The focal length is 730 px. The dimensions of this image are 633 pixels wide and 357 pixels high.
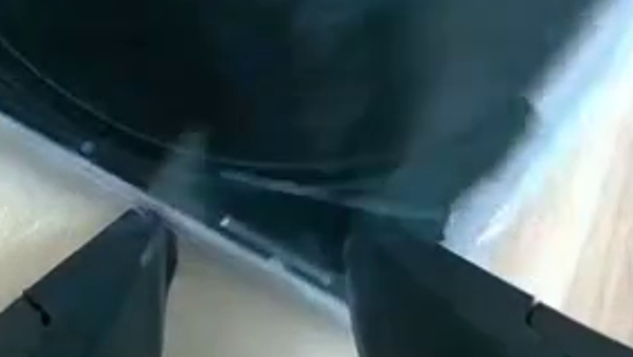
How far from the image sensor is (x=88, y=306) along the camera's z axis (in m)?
0.07

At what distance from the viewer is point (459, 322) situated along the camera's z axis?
0.08 metres

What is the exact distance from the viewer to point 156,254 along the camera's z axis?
91 millimetres

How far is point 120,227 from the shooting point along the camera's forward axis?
0.312ft

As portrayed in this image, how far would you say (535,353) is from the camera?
7.0cm

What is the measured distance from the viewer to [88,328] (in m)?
0.07
